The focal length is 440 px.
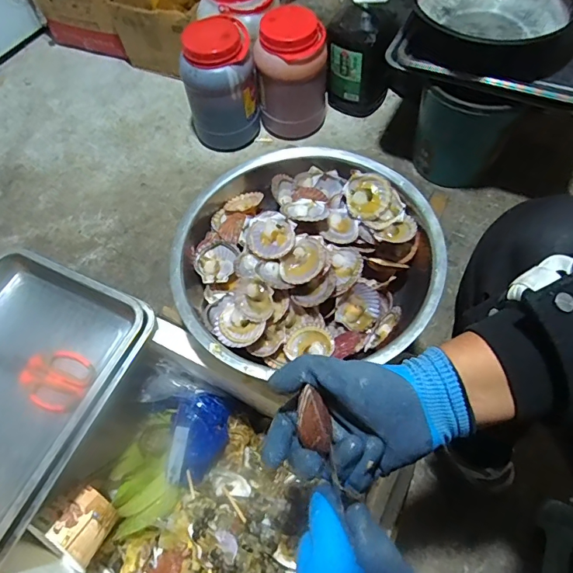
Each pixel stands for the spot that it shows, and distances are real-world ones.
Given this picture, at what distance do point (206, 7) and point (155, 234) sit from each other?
57.5 centimetres

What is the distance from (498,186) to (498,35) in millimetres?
345

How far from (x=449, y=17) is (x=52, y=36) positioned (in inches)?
50.47

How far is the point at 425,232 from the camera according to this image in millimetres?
643

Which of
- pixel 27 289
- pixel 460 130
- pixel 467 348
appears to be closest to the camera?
pixel 467 348

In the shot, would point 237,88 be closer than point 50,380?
No

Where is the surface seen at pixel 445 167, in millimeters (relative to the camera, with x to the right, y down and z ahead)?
(393, -295, 1087)

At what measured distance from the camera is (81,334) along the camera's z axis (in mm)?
671

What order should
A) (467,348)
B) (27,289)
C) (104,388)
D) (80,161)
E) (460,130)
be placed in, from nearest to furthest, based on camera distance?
(467,348) < (104,388) < (27,289) < (460,130) < (80,161)

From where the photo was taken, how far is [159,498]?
678 millimetres

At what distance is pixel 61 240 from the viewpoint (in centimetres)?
109.5

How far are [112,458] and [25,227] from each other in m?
0.692

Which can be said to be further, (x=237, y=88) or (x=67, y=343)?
(x=237, y=88)

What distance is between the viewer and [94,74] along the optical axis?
139.5 centimetres

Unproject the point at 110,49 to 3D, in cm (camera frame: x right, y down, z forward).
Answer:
(-56.8, -76.6, 141.8)

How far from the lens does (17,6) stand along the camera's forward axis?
137.6cm

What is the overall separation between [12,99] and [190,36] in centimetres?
73.8

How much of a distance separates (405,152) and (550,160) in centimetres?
36.8

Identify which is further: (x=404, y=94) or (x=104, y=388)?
(x=404, y=94)

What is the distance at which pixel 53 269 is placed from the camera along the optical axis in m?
0.688

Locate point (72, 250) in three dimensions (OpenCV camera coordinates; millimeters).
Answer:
(-526, -89, 1081)

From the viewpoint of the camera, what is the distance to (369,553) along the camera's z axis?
0.962ft

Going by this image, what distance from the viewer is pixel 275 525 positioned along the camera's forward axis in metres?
0.600
